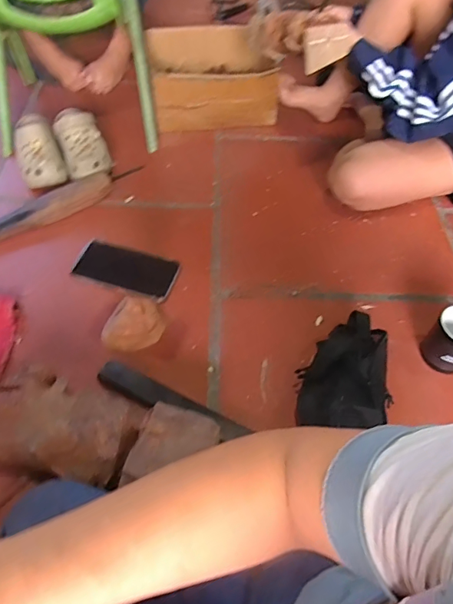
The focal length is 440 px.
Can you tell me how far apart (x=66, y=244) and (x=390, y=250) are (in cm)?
66.4

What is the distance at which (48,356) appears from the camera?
2.519 ft

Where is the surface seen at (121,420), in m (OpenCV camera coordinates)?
(-0.144, 0.163, 0.611)

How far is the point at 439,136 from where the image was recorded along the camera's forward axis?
90.6cm

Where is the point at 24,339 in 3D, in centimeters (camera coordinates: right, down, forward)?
(-35.3, 6.5, 77.5)

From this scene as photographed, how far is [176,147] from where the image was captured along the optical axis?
3.581 ft

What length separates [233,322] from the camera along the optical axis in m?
0.818

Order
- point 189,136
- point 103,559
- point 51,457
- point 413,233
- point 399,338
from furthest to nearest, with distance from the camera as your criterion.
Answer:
point 189,136, point 413,233, point 399,338, point 51,457, point 103,559

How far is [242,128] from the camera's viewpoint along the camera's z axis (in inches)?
44.51

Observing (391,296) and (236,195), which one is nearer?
(391,296)

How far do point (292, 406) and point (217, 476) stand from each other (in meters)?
0.454

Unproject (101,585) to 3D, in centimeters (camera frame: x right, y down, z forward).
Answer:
(-6.6, 15.0, 23.5)

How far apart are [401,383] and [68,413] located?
0.559 meters

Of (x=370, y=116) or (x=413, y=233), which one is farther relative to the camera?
(x=370, y=116)

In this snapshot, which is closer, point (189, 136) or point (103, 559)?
point (103, 559)

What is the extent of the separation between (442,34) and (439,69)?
0.385ft

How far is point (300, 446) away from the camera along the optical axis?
0.291 metres

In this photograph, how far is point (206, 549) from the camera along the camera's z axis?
261 mm

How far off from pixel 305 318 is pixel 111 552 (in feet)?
2.071

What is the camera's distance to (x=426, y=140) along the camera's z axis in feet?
2.955

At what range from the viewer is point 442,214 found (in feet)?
3.300

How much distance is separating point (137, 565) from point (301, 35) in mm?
876

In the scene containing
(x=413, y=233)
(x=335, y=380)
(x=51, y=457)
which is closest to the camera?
(x=51, y=457)
